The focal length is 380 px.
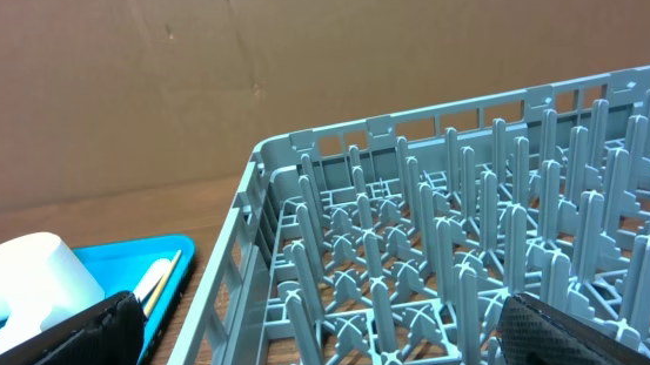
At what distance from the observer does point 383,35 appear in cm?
54.0

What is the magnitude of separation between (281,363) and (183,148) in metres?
0.442

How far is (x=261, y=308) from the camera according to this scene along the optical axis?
0.323 meters

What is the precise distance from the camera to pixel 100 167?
662 millimetres

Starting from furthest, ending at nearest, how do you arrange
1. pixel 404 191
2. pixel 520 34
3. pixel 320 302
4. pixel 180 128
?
pixel 180 128, pixel 520 34, pixel 404 191, pixel 320 302

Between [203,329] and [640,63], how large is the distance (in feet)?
2.169

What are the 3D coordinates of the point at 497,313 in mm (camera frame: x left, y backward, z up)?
(-127, -283, -97)

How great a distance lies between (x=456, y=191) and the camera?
1.424 feet

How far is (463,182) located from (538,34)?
301 mm

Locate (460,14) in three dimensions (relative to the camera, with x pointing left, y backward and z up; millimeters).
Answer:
(-187, -522, 233)

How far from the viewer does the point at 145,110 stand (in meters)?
0.610

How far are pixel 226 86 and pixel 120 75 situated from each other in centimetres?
16.8

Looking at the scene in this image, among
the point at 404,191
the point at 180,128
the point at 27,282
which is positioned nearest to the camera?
the point at 27,282

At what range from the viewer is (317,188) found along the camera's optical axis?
493 millimetres

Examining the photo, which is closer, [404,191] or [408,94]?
[404,191]

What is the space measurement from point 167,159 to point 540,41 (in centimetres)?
60.5

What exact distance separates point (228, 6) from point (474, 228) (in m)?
0.438

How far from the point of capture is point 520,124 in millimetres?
424

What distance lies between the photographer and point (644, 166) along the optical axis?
1.234 ft

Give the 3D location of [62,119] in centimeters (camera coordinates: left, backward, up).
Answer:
(43.9, -62.5, 10.6)

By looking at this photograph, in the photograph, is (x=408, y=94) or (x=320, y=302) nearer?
(x=320, y=302)

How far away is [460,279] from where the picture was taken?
9.20 inches

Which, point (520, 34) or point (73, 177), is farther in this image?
point (73, 177)
